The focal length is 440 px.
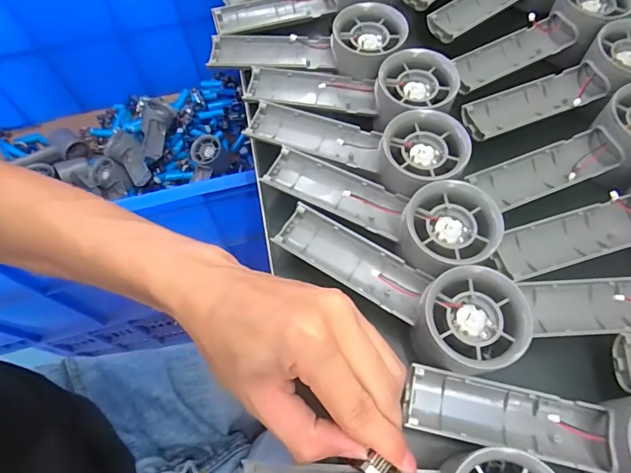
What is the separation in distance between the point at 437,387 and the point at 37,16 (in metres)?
0.799

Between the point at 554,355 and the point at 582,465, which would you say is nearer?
the point at 582,465

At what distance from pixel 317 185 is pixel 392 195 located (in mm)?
55

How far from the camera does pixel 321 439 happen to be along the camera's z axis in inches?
7.94

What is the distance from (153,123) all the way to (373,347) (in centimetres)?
72.3

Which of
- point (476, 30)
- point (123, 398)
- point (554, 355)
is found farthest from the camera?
point (123, 398)

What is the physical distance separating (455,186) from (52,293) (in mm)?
519

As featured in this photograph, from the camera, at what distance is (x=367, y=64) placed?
0.333 metres

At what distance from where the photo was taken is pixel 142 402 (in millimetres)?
405

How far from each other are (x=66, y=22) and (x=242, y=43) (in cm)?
51.9

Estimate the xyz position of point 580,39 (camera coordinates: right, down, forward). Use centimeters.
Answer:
(21.5, -16.0, 35.2)

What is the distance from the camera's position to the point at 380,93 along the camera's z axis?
0.324 meters

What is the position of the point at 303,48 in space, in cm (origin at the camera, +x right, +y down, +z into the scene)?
(-1.0, -15.8, 36.8)

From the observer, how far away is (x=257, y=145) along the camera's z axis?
0.336 metres

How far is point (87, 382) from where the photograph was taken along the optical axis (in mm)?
424

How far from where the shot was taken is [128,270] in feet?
0.813

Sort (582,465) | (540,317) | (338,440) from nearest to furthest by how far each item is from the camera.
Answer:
1. (338,440)
2. (582,465)
3. (540,317)

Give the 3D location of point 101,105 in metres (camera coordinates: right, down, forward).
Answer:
(-0.419, -0.258, 0.858)

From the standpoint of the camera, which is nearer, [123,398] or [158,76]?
[123,398]

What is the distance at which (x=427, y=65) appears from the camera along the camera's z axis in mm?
325

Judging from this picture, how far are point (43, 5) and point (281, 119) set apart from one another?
0.587 m

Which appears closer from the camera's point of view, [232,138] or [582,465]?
[582,465]

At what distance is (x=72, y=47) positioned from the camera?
0.751 metres
